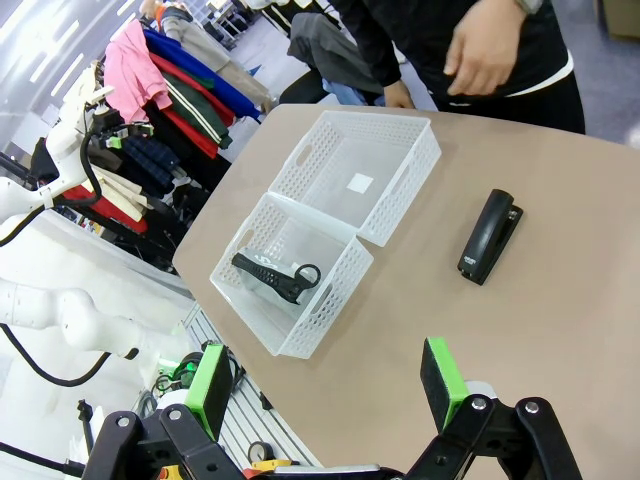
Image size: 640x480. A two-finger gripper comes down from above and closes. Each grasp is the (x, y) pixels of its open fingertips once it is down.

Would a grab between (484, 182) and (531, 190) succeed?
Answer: No

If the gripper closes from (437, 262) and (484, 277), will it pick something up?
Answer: No

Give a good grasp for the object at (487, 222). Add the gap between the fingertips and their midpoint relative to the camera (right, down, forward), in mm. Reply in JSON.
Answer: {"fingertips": [[469, 223], [514, 247]], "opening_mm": 77, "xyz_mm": [220, -15, 432]}

